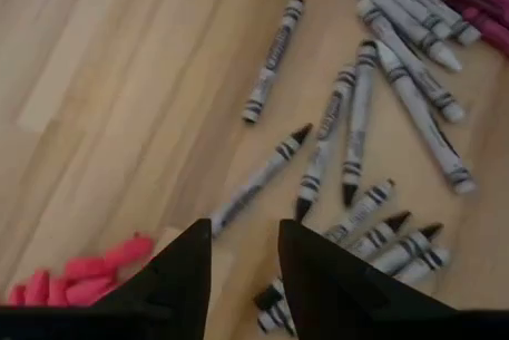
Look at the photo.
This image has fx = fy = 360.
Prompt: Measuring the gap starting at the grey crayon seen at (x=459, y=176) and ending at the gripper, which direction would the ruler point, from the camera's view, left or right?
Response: Left.

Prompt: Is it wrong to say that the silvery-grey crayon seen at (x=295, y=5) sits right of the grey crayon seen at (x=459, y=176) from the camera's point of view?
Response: Yes.

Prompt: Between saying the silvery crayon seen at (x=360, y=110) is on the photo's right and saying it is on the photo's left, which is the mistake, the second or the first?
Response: The second.

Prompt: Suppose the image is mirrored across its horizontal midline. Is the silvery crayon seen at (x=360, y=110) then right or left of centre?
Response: Right.

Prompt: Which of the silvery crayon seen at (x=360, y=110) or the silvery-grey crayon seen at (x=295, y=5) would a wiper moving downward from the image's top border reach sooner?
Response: The silvery-grey crayon.

